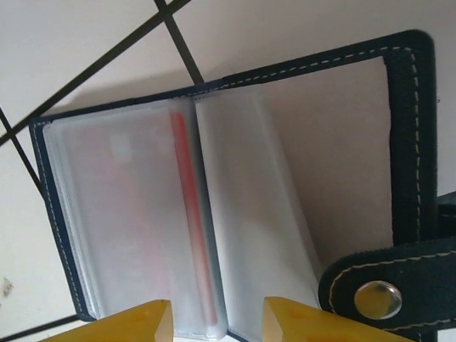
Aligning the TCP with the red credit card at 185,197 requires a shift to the left.
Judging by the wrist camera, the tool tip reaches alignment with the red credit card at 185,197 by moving up.
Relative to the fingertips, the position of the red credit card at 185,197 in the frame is higher.
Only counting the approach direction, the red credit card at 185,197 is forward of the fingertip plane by 0.04m.
